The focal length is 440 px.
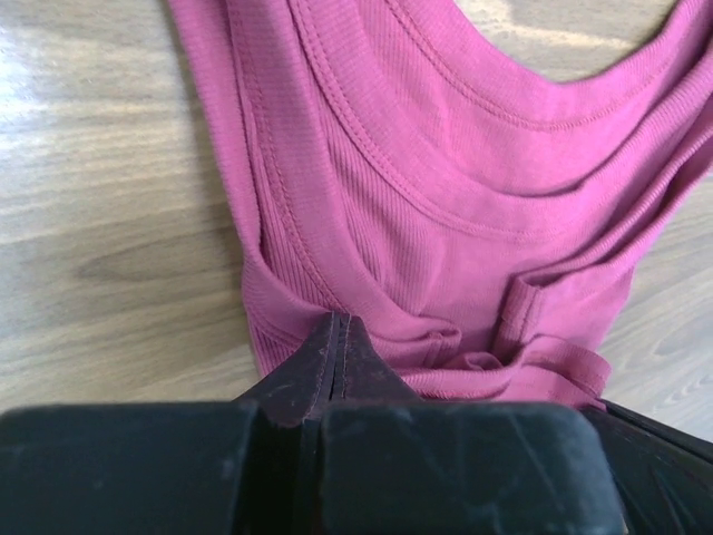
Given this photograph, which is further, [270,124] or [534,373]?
[534,373]

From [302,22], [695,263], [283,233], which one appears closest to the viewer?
[302,22]

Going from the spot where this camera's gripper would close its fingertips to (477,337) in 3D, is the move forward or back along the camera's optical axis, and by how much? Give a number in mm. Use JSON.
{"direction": "forward", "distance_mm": 49}

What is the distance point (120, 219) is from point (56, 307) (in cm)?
3.0

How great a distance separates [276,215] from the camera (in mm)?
131

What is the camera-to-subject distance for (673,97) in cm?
19.7

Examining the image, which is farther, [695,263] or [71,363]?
[695,263]

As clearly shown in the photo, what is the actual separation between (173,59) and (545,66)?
0.132 meters

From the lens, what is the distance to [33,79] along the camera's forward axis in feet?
0.319

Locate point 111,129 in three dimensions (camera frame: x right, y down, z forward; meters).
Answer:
(-0.062, -0.036, 0.108)

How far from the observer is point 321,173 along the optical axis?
126 millimetres

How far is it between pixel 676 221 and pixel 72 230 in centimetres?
29.8

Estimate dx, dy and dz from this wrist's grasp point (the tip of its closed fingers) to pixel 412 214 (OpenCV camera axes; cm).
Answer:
(2.4, -3.7, 0.3)

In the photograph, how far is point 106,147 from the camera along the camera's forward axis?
0.356 ft

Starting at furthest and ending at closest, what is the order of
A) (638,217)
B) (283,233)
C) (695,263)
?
1. (695,263)
2. (638,217)
3. (283,233)

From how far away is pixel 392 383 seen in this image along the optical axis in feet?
0.279

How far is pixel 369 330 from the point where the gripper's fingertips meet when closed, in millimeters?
15

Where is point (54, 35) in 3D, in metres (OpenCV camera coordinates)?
(-0.068, -0.053, 0.096)

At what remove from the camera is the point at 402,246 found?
0.156 metres

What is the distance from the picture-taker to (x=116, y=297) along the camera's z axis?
12.4cm

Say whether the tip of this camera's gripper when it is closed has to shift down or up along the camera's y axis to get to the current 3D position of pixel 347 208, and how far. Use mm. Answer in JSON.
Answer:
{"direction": "up", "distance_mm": 37}

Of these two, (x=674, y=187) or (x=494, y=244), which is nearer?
(x=494, y=244)

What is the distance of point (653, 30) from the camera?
18.3 centimetres

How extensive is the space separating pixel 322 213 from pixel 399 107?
4.1 centimetres

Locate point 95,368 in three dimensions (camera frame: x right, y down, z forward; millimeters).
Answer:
(-79, 28, 129)

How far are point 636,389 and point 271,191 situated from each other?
321 mm

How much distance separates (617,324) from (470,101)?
0.630 ft
